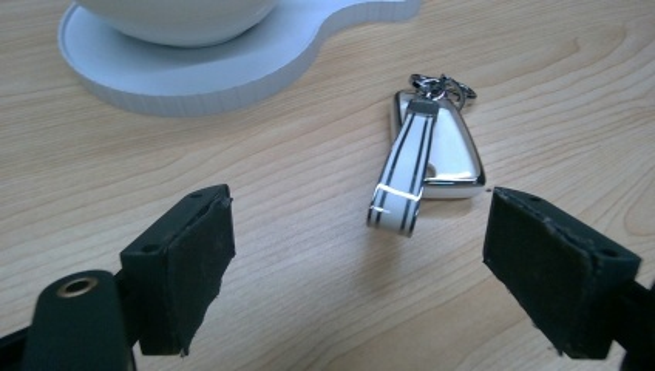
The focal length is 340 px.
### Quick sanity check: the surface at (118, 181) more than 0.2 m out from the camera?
no

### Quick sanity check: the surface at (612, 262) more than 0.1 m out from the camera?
no

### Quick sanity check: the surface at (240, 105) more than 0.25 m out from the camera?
no

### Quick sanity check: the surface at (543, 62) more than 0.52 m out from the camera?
no

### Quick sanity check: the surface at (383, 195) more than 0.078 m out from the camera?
yes

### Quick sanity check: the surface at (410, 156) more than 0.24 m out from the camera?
no

